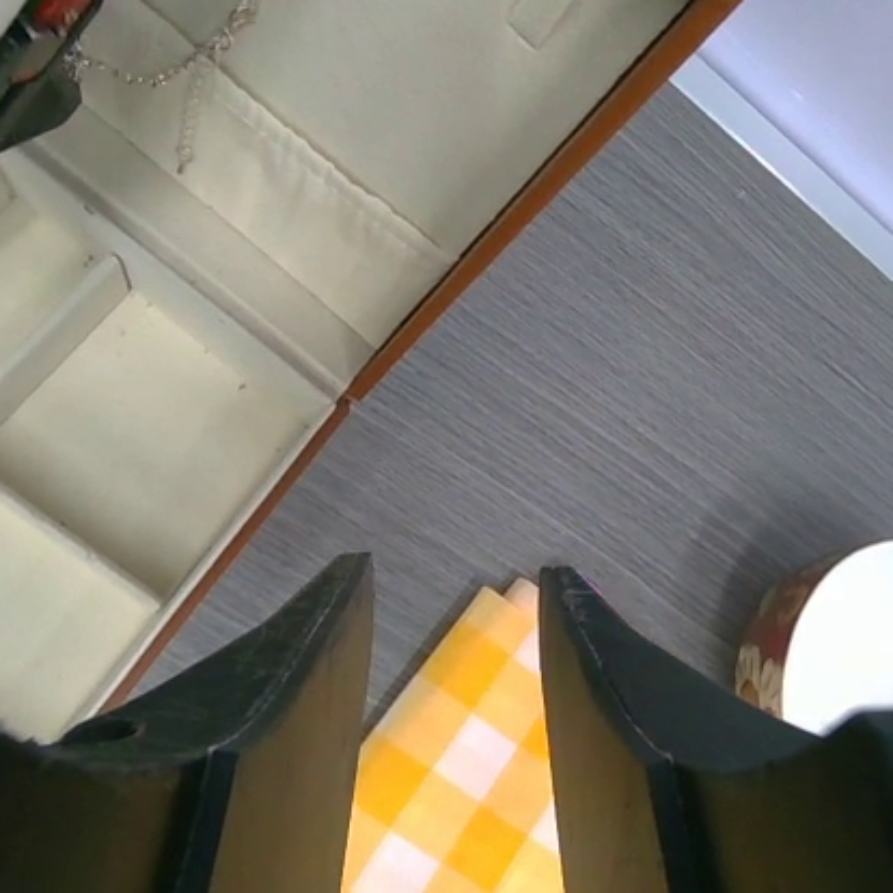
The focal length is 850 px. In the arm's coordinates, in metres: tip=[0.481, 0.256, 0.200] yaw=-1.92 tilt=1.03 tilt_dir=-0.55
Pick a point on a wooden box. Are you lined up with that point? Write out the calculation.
Wooden box: at (16, 484)
Going straight down, the gripper lands at: (310, 586)
Offset right in the picture ≈ -0.101 m
Offset up in the picture ≈ 0.034 m
Picture right, in the arm's axes = (cos(yaw), sin(yaw)) = (cos(-1.92), sin(-1.92)) = (-0.342, -0.940)
Picture up, in the arm's axes = (-sin(yaw), cos(yaw)) = (0.940, -0.342)
Move = offset right × picture right + offset up × picture up = -0.101 × (-0.342, -0.940) + 0.034 × (0.940, -0.342) = (0.067, 0.083) m
Goal = tip + move = (0.481, 0.256) + (0.067, 0.083) = (0.548, 0.339) m
Length of the move = √(0.067² + 0.083²) = 0.107 m
Lined up (within 0.02 m)? 0.107 ≥ 0.02, so no
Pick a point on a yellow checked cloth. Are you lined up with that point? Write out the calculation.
Yellow checked cloth: at (451, 859)
Going straight down, the gripper lands at: (310, 586)
Offset right in the picture ≈ 0.057 m
Offset up in the picture ≈ -0.103 m
Picture right, in the arm's axes = (cos(yaw), sin(yaw)) = (cos(-1.92), sin(-1.92)) = (-0.342, -0.940)
Picture up, in the arm's axes = (-sin(yaw), cos(yaw)) = (0.940, -0.342)
Move = offset right × picture right + offset up × picture up = 0.057 × (-0.342, -0.940) + (-0.103) × (0.940, -0.342) = (-0.116, -0.018) m
Goal = tip + move = (0.481, 0.256) + (-0.116, -0.018) = (0.365, 0.238) m
Length of the move = √((-0.116)² + (-0.018)²) = 0.117 m
Lined up (within 0.02 m)? 0.117 ≥ 0.02, so no
